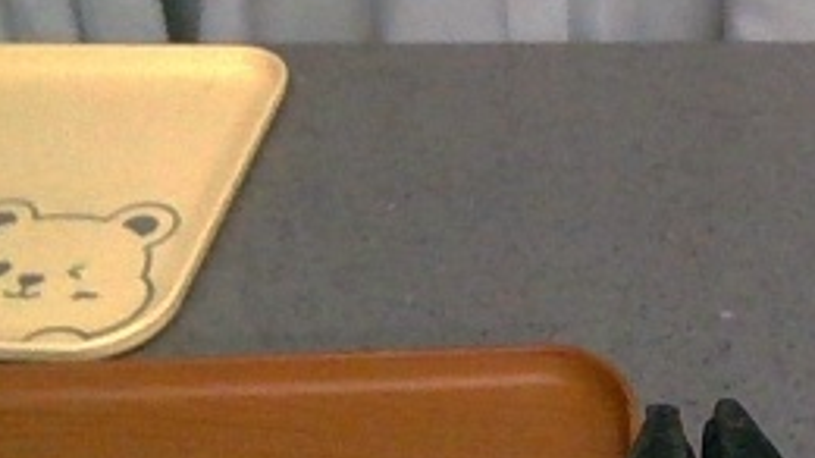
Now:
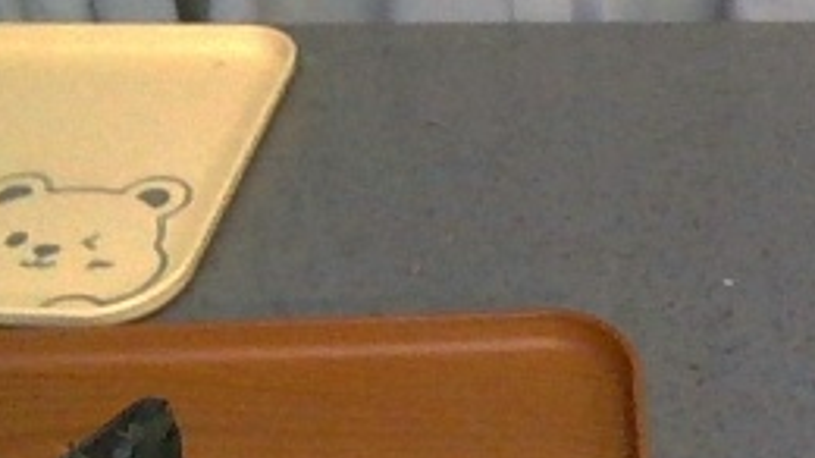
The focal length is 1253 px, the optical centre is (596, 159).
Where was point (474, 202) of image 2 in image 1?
[468, 230]
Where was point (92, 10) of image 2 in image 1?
[80, 31]
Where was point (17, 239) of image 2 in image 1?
[0, 269]
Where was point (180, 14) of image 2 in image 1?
[169, 34]
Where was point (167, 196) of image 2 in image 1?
[155, 223]
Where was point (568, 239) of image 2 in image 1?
[564, 270]
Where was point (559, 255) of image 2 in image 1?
[554, 286]
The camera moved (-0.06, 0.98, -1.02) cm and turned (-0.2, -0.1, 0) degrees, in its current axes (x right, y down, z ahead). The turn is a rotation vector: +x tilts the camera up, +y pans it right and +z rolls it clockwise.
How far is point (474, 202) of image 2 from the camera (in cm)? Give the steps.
In image 1: (468, 230)
Lens distortion: small
Without the rotation = (468, 230) rotated by (0.2, 0.1, 0) degrees = (470, 226)
Shift in y = 226 - 202 = 24 px
Pixels from centre = 226 - 159 = 67 px
Depth = (focal length * move down - pixels from centre * move ahead) / shift = (1253 * 0.98 - 67 * (-1.02)) / 24 = (1227.94 - (-68.34)) / 24 = 1296.28 / 24 = 54.0 cm
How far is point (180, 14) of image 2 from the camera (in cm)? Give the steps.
In image 1: (169, 34)
Lens distortion: small
Without the rotation = (169, 34) rotated by (0.2, 0.1, 0) degrees = (171, 30)
Shift in y = 30 - 14 = 16 px
Pixels from centre = 30 - 159 = -129 px
Depth = (focal length * move down - pixels from centre * move ahead) / shift = (1253 * 0.98 - (-129) * (-1.02)) / 16 = (1227.94 - 131.58) / 16 = 1096.36 / 16 = 68.5 cm
